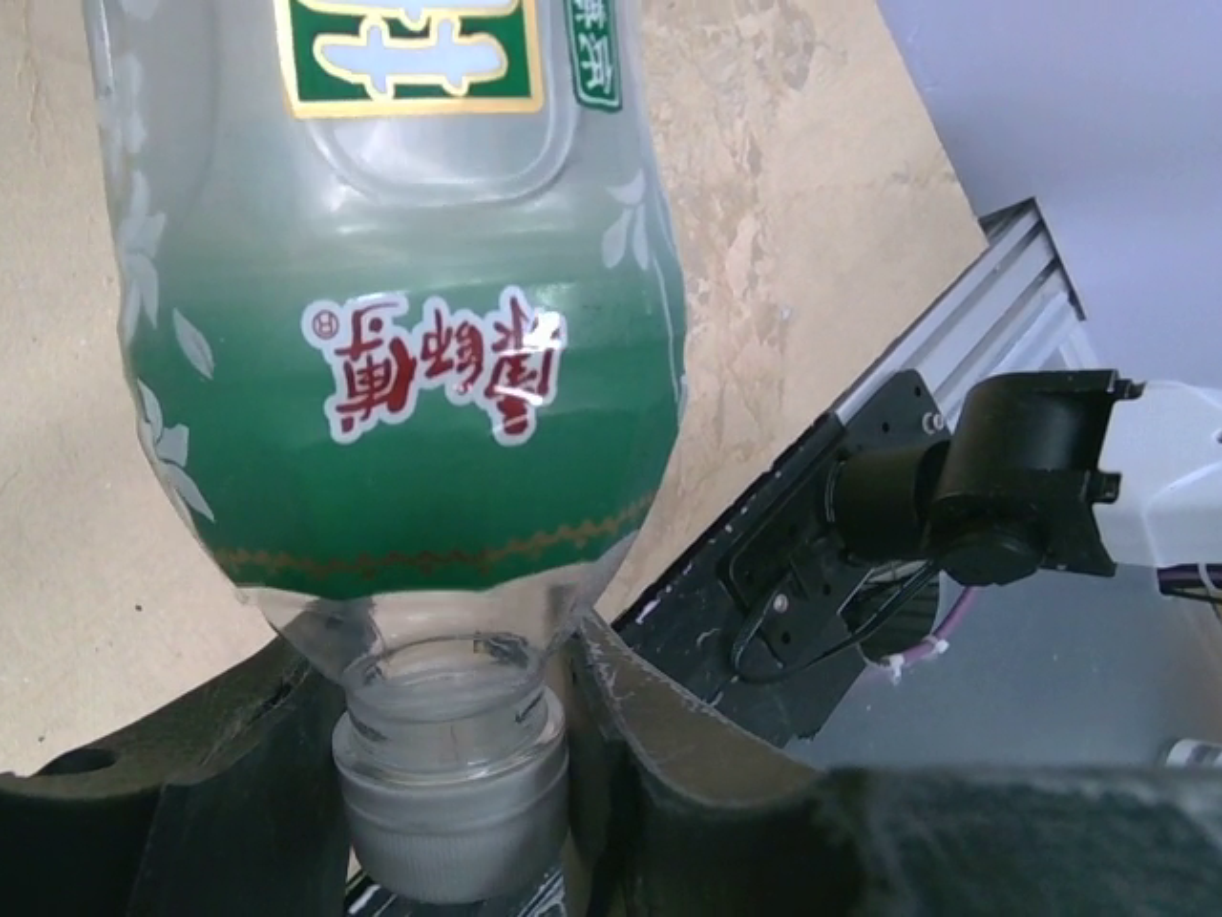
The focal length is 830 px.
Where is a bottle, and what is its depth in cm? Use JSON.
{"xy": [401, 333], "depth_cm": 7.3}
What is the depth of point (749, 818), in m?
0.042
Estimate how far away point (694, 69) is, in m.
0.451
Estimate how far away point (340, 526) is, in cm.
7.7
